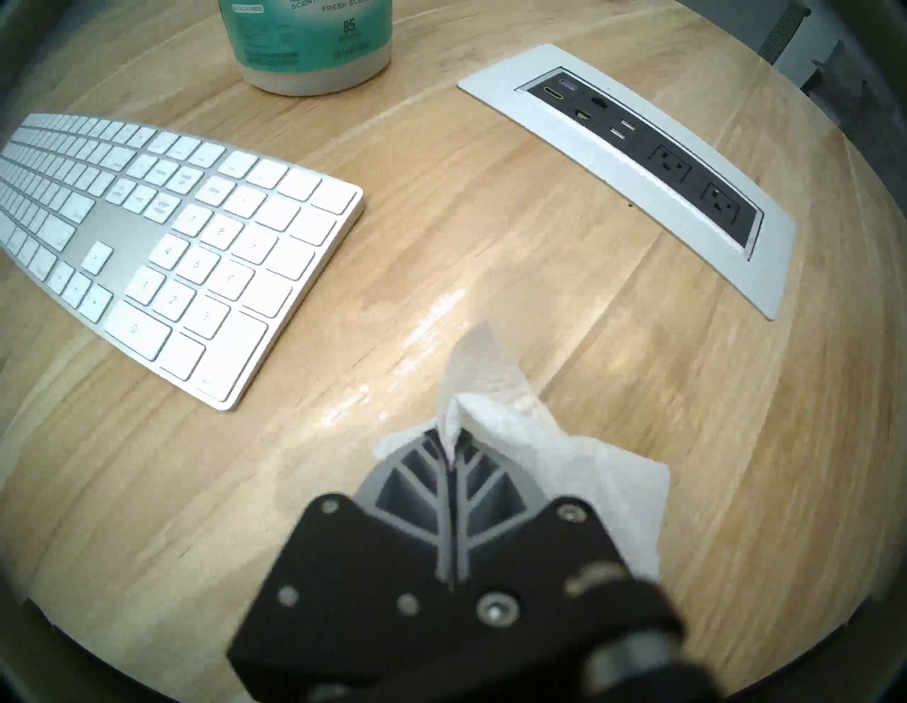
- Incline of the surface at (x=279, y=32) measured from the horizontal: 89 deg
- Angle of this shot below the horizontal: 69 deg
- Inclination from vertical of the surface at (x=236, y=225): 89 deg
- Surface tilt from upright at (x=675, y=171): 89 deg
